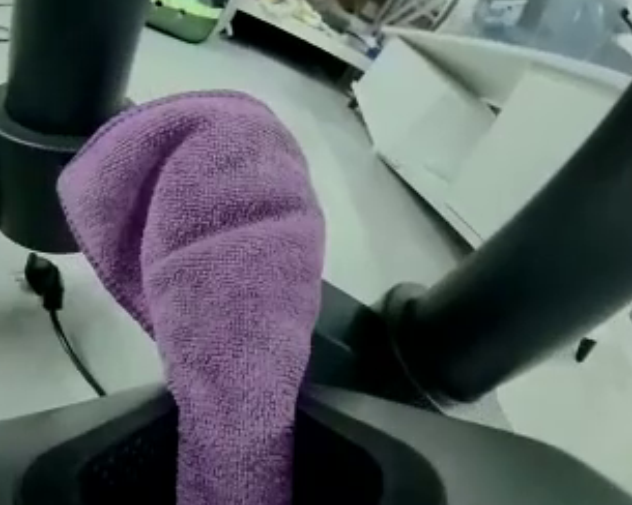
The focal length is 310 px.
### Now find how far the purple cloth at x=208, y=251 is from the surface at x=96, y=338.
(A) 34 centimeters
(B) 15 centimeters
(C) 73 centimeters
(B) 15 centimeters

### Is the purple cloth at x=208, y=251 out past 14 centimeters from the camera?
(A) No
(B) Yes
(A) No

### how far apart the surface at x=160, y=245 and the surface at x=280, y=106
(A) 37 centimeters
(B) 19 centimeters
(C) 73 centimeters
(C) 73 centimeters

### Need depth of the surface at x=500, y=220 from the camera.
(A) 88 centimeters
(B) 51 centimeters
(B) 51 centimeters

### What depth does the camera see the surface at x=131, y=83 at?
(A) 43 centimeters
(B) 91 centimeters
(A) 43 centimeters

